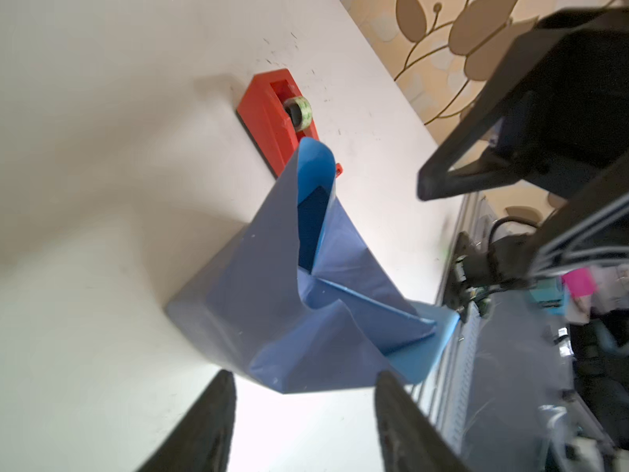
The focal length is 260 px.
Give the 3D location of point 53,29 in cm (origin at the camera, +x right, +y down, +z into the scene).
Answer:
(-26.1, -19.3, 25.1)

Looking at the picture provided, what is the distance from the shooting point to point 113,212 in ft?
0.795

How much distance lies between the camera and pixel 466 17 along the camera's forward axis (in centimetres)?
57.1

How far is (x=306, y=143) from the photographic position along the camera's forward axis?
152mm

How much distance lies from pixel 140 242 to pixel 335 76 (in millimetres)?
445

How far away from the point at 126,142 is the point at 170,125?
0.052 metres

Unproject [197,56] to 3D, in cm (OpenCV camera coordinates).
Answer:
(-15.5, -22.2, 34.0)

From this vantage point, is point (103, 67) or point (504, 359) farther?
point (504, 359)

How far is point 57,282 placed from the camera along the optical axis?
20.8cm

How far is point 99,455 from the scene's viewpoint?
0.649ft

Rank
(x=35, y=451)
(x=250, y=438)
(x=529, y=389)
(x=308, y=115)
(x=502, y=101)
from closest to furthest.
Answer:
(x=502, y=101) → (x=35, y=451) → (x=250, y=438) → (x=308, y=115) → (x=529, y=389)

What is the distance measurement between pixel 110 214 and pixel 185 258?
7.6cm

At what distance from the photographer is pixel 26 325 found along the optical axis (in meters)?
0.193

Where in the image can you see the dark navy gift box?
(311, 229)

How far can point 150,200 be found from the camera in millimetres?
264

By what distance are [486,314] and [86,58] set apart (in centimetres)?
76.2

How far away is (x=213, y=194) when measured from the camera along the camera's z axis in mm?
305

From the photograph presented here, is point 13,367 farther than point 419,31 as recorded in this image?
No
